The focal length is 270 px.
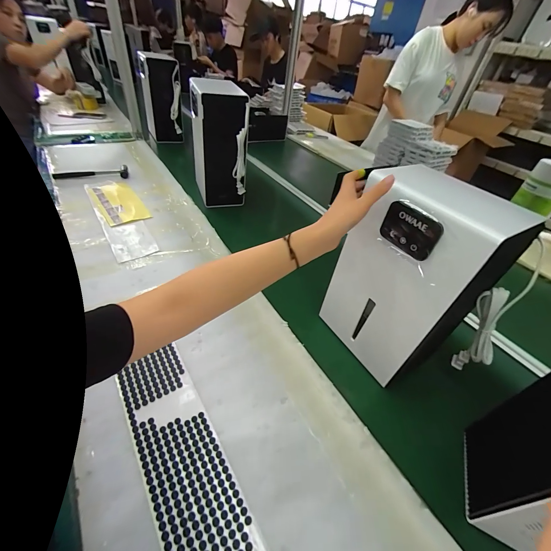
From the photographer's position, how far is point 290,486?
1.270 ft

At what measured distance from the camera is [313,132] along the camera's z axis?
183.6cm

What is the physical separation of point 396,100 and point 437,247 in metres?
1.581

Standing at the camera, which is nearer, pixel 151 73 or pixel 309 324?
pixel 309 324

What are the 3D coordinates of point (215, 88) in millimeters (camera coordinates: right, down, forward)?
(-192, -596, 866)

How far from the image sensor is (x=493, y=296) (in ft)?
1.304

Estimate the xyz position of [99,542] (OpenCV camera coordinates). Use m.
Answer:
(-0.210, 0.318, 0.324)

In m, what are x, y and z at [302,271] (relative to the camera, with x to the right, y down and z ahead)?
(0.067, -0.010, 0.669)

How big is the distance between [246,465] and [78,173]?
3.721 ft

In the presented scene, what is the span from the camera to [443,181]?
448 millimetres

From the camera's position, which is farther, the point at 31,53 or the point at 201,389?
the point at 31,53

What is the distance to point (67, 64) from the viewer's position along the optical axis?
166.3 cm

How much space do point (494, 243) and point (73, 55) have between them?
2320mm

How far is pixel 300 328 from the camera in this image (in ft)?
2.199

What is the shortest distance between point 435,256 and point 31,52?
7.410ft

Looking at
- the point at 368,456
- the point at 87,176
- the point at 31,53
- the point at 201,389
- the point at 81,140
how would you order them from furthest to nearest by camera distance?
1. the point at 31,53
2. the point at 81,140
3. the point at 87,176
4. the point at 201,389
5. the point at 368,456

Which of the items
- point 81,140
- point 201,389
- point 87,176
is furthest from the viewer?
point 81,140

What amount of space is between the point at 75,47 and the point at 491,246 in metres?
2.352

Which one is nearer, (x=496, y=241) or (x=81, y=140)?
(x=496, y=241)

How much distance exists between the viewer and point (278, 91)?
183.0cm

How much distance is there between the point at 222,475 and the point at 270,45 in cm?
288.1

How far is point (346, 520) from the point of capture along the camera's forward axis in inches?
14.33

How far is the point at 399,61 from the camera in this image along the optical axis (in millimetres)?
1448
